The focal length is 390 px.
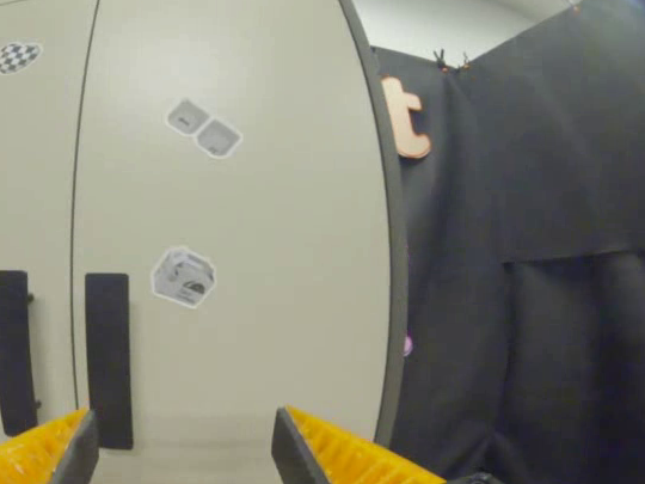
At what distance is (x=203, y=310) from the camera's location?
0.261 metres

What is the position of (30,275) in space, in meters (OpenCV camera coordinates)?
(-0.209, 0.026, 0.218)

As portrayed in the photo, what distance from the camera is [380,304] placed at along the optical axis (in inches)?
12.14

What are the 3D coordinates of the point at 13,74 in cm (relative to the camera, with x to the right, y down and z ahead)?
(-24.8, -18.0, 22.4)

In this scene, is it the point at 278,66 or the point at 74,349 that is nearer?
the point at 74,349

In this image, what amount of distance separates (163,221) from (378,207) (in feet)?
0.565

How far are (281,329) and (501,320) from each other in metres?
0.981

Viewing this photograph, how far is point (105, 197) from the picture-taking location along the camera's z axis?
24.5 cm

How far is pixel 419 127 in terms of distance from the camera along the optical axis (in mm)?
1027

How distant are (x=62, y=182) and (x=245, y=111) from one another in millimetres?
159

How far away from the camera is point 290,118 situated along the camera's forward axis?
30.3 cm

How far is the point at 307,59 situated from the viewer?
320mm

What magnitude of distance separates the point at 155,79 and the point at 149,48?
0.041 metres

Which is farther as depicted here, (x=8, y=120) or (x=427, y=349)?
(x=427, y=349)

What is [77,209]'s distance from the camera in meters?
0.236

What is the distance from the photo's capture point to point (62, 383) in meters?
0.218

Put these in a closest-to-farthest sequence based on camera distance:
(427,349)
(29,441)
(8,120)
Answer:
1. (29,441)
2. (8,120)
3. (427,349)

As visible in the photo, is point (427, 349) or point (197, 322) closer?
point (197, 322)

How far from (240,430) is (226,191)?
21.0 centimetres

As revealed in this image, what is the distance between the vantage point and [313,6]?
0.337m

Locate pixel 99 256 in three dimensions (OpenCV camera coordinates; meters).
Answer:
(-0.157, 0.010, 0.239)

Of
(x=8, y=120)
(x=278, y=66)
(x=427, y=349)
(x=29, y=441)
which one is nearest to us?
(x=29, y=441)

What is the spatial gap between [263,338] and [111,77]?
0.271 m
